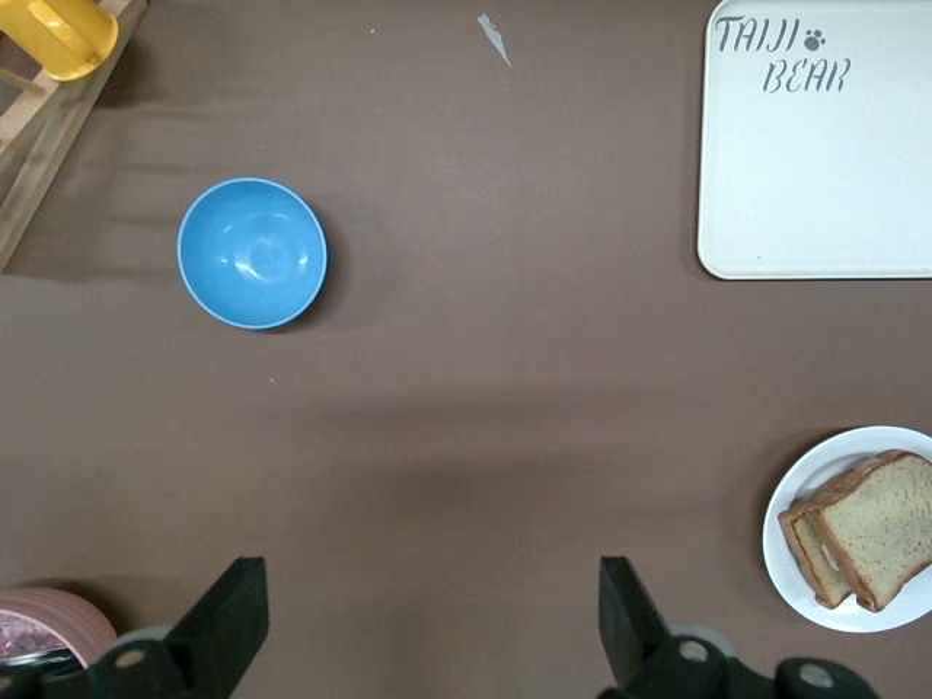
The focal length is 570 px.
<question>Please work out how wide the blue bowl is.
A. 119.2cm
B. 56.9cm
C. 13.0cm
D. 27.2cm</question>
<answer>C.</answer>
<question>Using depth, how far is the plate at (849, 447) from the blue bowl at (251, 241)?
A. 134.8cm
B. 62.7cm
C. 622.4cm
D. 289.6cm</question>
<answer>B.</answer>
